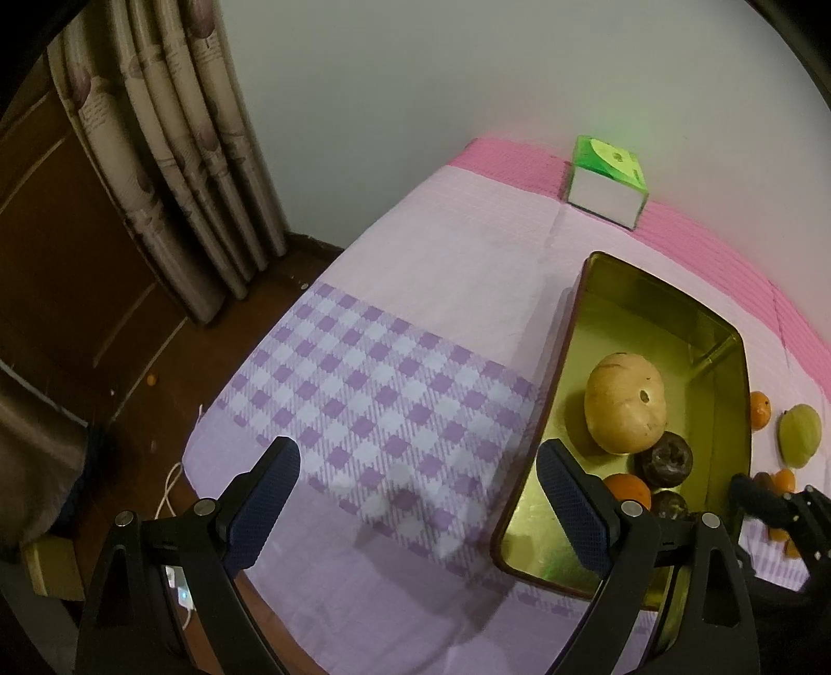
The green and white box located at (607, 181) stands 6.3 cm high.
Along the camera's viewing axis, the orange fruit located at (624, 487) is 14.3 cm out.
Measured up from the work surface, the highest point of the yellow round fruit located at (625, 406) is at 5.0 cm.
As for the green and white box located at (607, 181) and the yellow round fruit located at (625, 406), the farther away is the green and white box.
